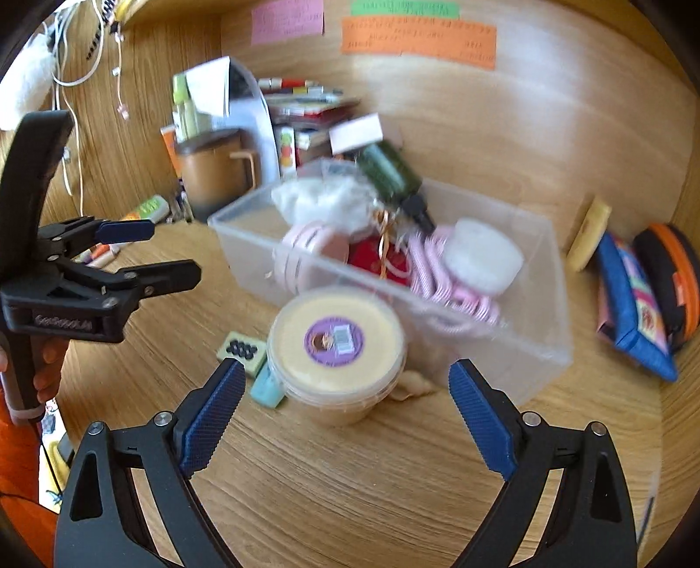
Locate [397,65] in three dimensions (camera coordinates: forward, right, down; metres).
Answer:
(0.255, 0.068, -0.292)

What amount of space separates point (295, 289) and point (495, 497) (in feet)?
0.65

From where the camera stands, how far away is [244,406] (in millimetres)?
160

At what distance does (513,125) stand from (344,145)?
216mm

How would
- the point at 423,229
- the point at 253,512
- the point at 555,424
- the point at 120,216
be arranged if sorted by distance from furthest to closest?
the point at 120,216 > the point at 423,229 > the point at 555,424 > the point at 253,512

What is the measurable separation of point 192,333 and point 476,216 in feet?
0.90

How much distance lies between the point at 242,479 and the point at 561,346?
0.19m

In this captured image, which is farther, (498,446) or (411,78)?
(411,78)

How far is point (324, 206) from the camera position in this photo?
0.676 ft

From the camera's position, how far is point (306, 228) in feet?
0.62

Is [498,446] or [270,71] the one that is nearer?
[498,446]

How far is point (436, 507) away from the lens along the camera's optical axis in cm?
11.2

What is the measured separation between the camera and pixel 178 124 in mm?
270

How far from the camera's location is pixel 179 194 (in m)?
0.39

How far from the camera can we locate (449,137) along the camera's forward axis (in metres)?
0.29

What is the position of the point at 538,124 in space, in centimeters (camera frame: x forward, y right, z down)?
(21.6, 23.3, -20.1)

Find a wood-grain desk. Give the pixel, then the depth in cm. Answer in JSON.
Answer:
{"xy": [350, 502], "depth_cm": 11.8}

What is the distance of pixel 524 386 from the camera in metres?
0.12
